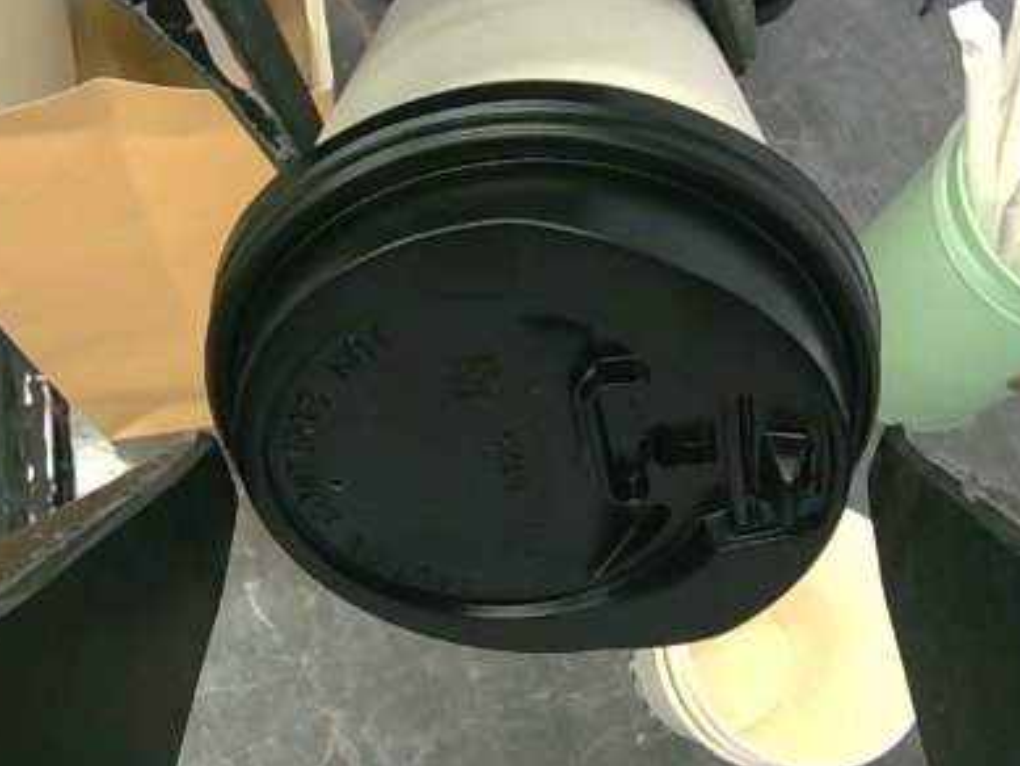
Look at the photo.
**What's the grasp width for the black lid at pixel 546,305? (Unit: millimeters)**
The black lid at pixel 546,305 is roughly 83 mm across.

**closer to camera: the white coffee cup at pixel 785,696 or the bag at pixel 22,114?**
Looking at the white coffee cup at pixel 785,696 and the bag at pixel 22,114, what sits nearer the lens is the bag.

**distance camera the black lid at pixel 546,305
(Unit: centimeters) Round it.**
From the viewpoint of this photo, the black lid at pixel 546,305 is 13 cm away.

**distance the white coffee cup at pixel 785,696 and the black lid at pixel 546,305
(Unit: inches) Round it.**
The white coffee cup at pixel 785,696 and the black lid at pixel 546,305 sit about 15 in from each other.

